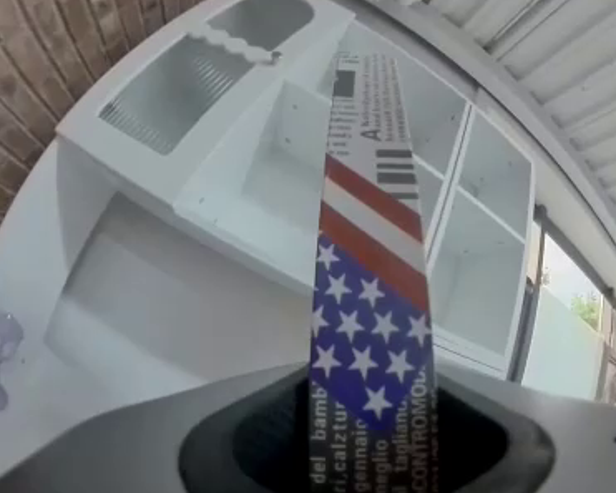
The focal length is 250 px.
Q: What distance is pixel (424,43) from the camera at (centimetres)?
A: 107.6 centimetres
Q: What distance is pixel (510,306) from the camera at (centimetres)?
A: 45.2 centimetres
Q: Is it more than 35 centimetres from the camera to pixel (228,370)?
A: yes
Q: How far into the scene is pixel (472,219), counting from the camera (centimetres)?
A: 52.3 centimetres
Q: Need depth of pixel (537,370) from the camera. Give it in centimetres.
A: 114.6 centimetres
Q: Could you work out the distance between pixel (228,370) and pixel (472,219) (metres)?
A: 0.718 metres
